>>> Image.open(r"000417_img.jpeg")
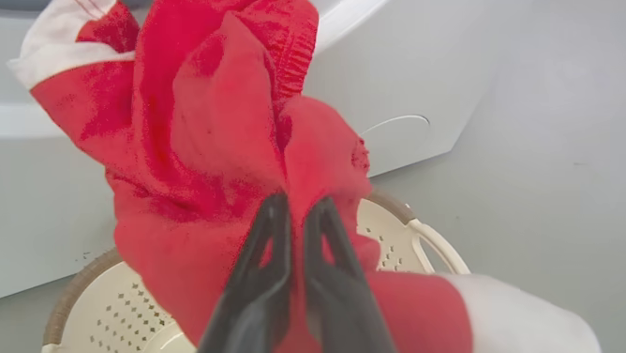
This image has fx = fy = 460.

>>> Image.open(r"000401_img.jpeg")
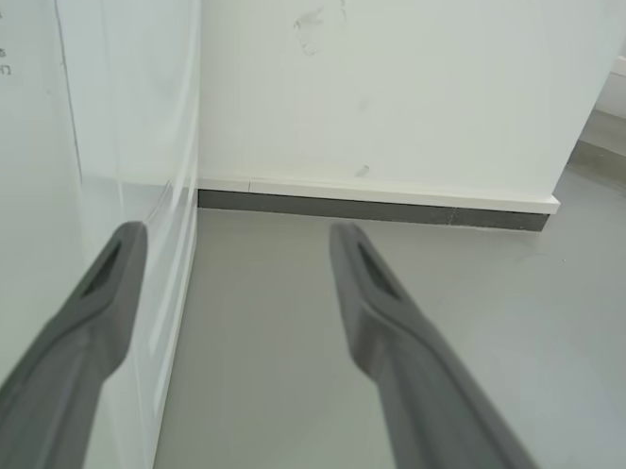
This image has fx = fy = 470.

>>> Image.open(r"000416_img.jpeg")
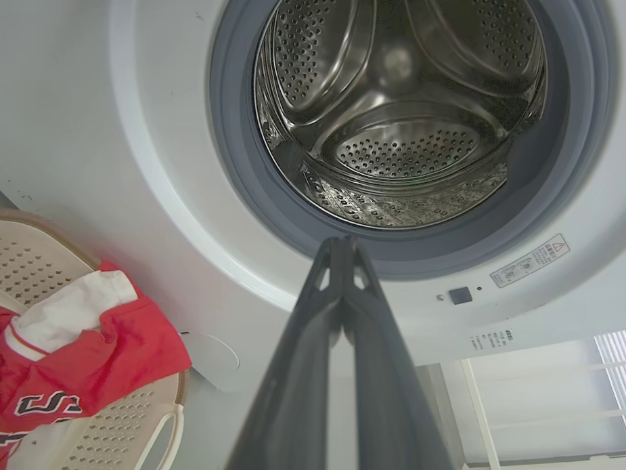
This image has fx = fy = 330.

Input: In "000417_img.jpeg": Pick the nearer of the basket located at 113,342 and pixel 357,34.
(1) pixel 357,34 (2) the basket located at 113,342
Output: 1
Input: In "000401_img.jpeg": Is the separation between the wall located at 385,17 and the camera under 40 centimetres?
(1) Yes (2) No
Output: 2
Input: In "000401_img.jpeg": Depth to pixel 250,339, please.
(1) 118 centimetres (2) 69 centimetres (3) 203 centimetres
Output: 2
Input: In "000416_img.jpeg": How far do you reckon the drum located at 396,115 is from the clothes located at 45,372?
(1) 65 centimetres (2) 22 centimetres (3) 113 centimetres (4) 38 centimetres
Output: 1
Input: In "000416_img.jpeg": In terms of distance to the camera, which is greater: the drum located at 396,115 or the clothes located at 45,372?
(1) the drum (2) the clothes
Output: 1
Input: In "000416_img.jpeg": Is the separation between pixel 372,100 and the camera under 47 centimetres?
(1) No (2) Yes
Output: 1
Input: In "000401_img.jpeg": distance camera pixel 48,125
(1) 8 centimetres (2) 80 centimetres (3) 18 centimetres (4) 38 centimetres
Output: 3
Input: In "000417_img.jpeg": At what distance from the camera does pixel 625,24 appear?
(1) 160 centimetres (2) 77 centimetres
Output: 2
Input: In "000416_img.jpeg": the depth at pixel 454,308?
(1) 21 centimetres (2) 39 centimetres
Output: 2
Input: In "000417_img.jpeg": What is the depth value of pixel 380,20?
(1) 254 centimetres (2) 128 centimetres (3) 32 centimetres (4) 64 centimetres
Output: 3
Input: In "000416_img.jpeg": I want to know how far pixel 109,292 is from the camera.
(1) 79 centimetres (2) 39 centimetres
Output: 2
